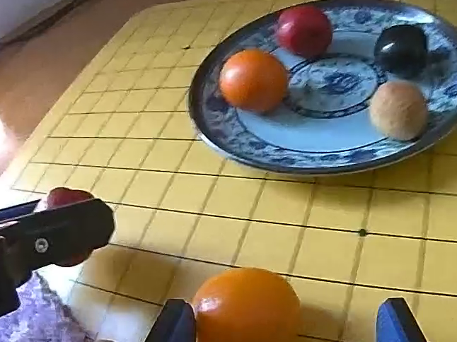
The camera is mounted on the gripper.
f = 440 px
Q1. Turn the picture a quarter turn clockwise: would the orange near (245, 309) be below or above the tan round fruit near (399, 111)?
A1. above

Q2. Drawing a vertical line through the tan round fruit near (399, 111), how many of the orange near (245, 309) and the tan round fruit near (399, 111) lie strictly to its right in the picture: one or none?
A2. none

